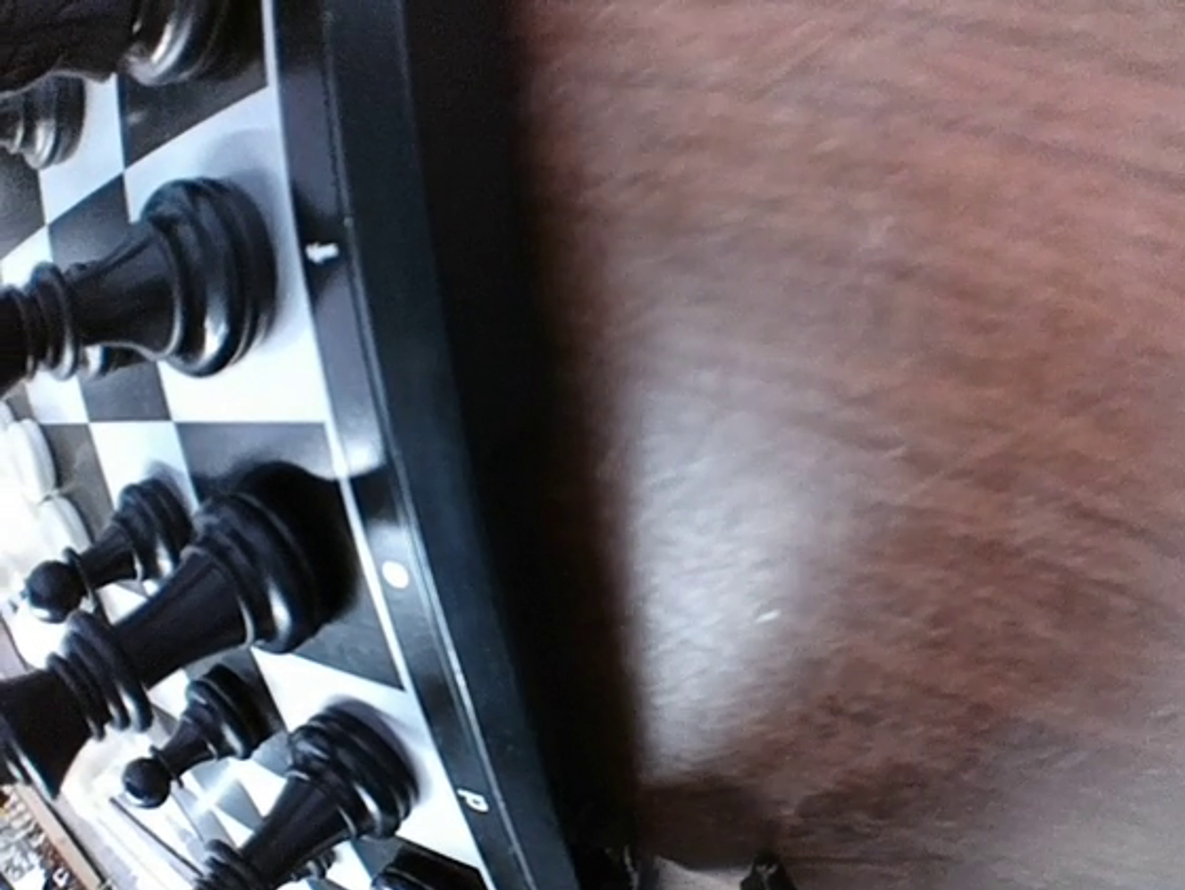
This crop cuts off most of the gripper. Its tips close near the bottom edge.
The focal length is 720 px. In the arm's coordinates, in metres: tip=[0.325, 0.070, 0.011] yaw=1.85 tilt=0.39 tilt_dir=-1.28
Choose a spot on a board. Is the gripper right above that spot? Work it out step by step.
Board: pixel (134, 423)
Spot straight below the gripper: (703, 876)
Error right in the image ≈ -0.072 m
Error up in the image ≈ 0.068 m
Image right, in the arm's axes = (cos(yaw), sin(yaw)) = (cos(1.85), sin(1.85)) = (-0.276, 0.961)
Image up, in the arm's axes = (-sin(yaw), cos(yaw)) = (-0.961, -0.276)
Move = error right * image right + error up * image up = -0.072 * (-0.276, 0.961) + 0.068 * (-0.961, -0.276) = (-0.045, -0.088) m
Goal = tip + move = (0.325, 0.070) + (-0.045, -0.088) = (0.280, -0.018) m
Distance to move = sqrt((-0.045)^2 + (-0.088)^2) = 0.099 m
Lined up (within 0.02 m)? 0.099 >= 0.02, so no
